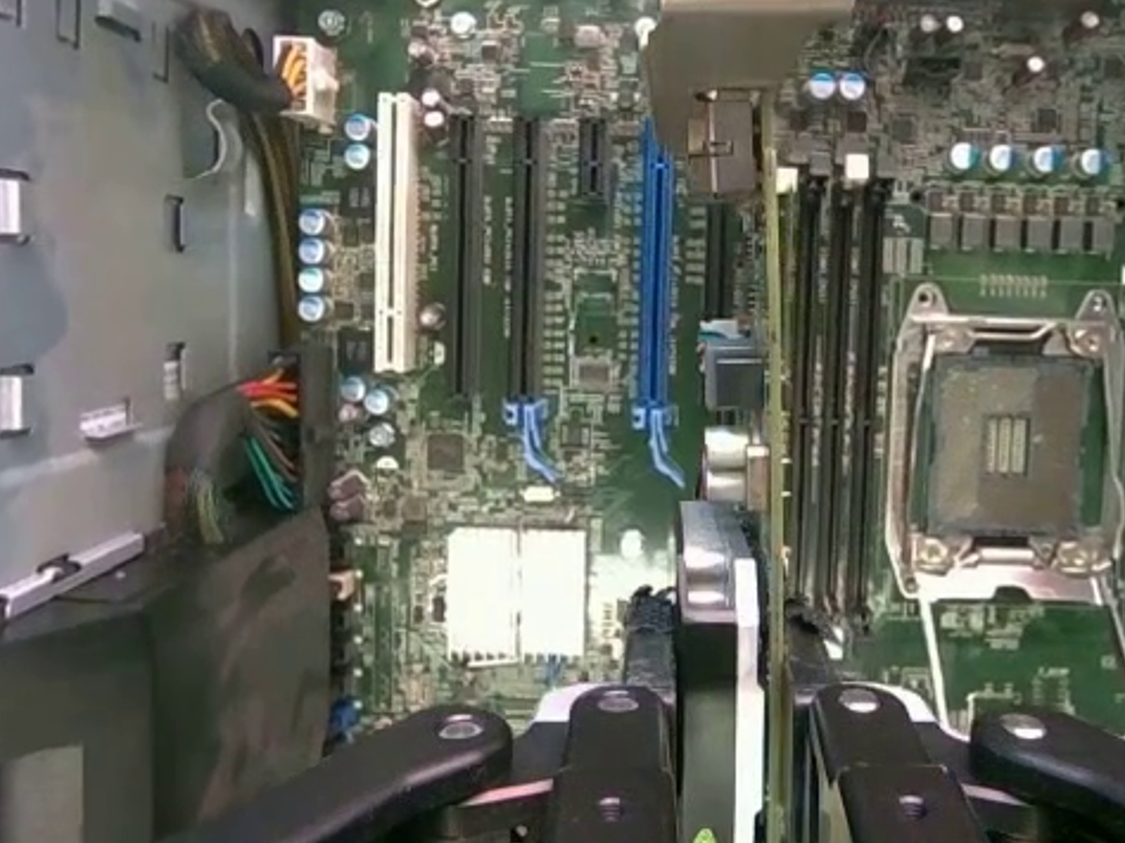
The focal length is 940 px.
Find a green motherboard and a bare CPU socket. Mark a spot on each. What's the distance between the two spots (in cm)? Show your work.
Green motherboard: at (558, 476), depth ~ 30.3 cm
Bare CPU socket: at (995, 449), depth ~ 30.2 cm
Gap across the image ~ 14.2 cm
Depth gap = 30.3 - 30.2 = 0.1 cm
Distance = sqrt(gap across the image**2 + depth gap**2) = sqrt(14.2**2 + 0.1**2) = 14.2 cm
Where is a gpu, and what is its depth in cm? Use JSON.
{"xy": [720, 618], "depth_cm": 13.0}
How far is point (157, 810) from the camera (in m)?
0.193
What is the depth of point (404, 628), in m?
0.306
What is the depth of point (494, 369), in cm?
30.1
